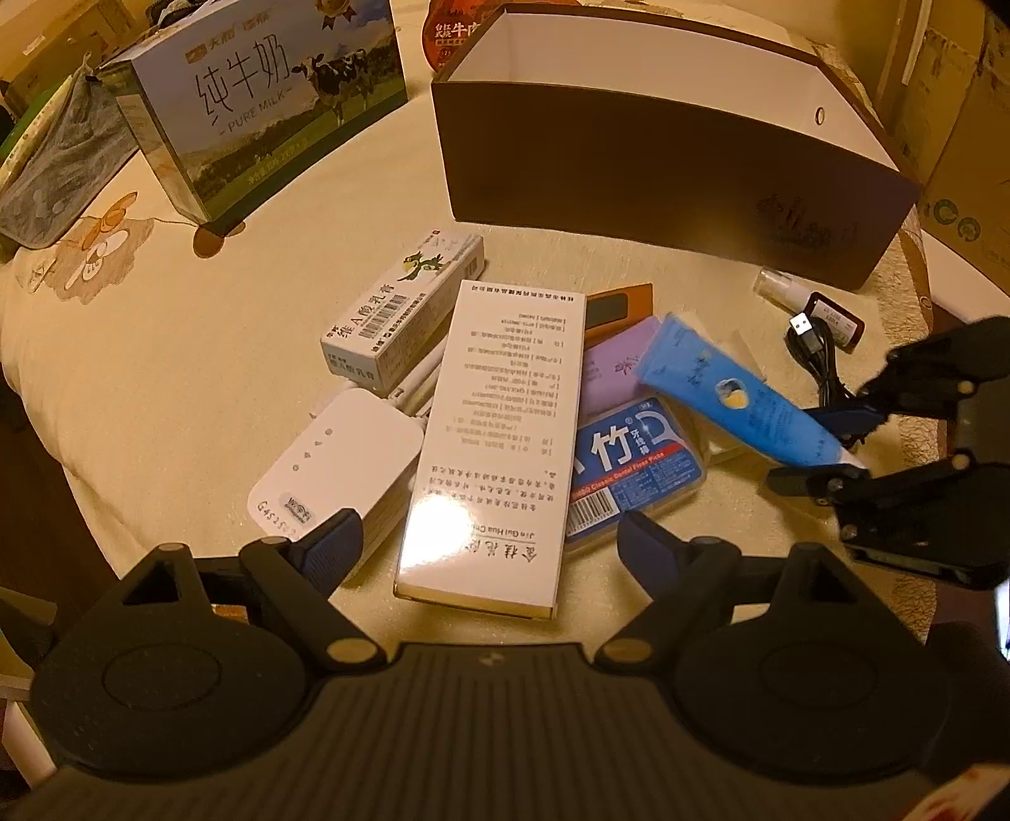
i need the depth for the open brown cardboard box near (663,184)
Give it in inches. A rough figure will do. 11in
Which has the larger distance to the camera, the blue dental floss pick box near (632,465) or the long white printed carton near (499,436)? the blue dental floss pick box
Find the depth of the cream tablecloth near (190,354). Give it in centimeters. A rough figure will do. 31cm
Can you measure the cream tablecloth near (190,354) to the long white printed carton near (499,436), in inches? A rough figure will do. 11in
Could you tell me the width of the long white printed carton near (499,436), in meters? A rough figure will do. 0.06m
